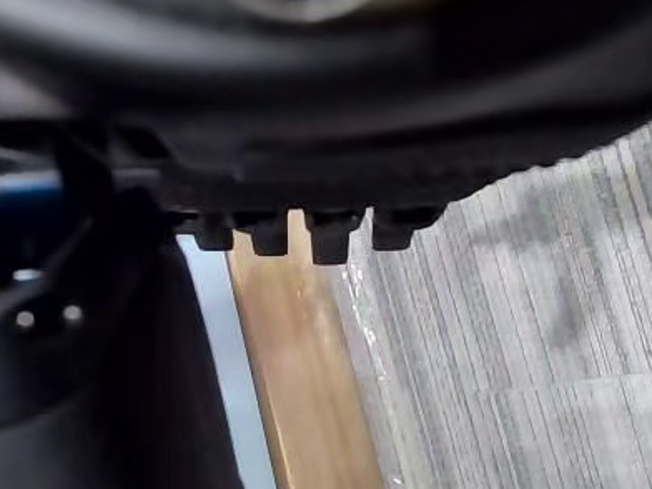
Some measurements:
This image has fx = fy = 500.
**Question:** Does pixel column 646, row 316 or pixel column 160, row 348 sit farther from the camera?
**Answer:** Pixel column 646, row 316

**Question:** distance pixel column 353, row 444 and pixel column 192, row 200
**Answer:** About 77.3 centimeters

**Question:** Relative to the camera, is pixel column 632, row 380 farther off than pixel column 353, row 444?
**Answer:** No

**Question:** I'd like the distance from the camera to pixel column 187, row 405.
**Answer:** About 6.4 centimeters

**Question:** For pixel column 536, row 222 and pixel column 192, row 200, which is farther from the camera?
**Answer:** Pixel column 536, row 222

